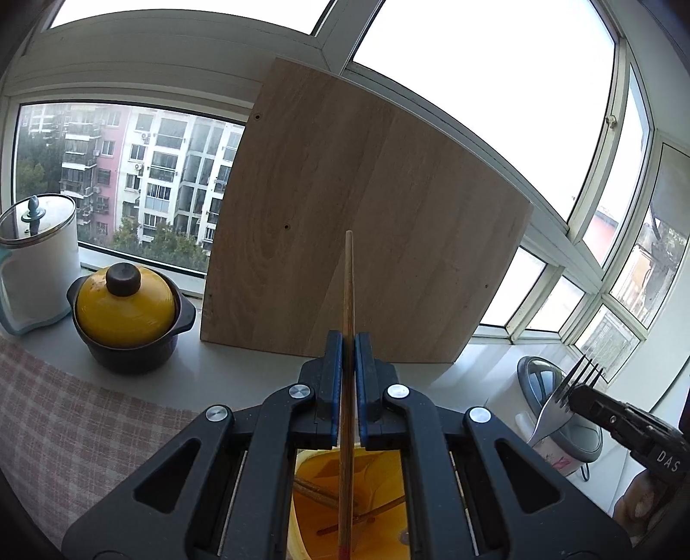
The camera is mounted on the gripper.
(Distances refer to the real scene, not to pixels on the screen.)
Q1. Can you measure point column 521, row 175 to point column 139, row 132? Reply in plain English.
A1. ~74.1 cm

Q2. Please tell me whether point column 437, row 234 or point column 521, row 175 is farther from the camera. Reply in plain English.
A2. Looks like point column 521, row 175.

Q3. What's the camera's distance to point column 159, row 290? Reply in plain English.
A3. It's about 28.0 cm away.

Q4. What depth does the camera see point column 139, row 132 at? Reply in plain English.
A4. Approximately 27.5 cm.

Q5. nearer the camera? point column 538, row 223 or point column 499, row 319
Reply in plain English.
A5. Point column 538, row 223 is closer to the camera.

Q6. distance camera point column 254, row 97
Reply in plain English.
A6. Roughly 26.0 cm.

